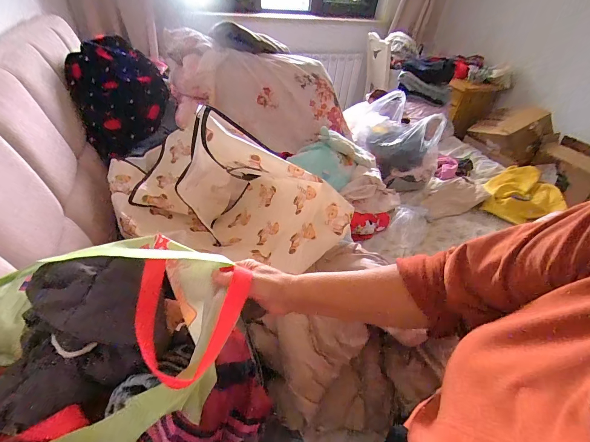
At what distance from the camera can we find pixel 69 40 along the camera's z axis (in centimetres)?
115.9

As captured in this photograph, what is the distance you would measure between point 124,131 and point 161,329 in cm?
88.2

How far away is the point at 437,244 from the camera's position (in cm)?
120.4

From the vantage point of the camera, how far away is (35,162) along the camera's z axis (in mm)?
684

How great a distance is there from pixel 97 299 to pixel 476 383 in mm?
408

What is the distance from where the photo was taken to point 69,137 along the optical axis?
35.81 inches

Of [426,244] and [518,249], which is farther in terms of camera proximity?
[426,244]

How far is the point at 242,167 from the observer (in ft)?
2.365

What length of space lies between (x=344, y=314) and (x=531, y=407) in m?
0.218

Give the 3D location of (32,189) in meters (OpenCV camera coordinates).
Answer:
(-0.548, -0.066, 0.633)

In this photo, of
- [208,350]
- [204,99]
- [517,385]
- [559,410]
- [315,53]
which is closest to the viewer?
[559,410]

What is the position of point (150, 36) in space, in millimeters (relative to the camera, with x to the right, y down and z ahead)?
(-917, -1172, 1921)

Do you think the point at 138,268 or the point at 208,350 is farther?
the point at 138,268

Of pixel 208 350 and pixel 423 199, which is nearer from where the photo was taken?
pixel 208 350

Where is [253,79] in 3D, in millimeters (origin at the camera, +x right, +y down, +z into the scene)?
(-159, -549, 1171)

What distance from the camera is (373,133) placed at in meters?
1.407

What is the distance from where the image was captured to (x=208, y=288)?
0.400 m

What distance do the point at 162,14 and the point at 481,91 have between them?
2253 mm

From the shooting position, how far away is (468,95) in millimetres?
2242

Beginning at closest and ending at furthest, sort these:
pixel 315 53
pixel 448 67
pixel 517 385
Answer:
pixel 517 385 → pixel 448 67 → pixel 315 53

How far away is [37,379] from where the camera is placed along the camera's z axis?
356 mm

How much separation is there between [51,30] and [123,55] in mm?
293

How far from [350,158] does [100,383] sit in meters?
1.017
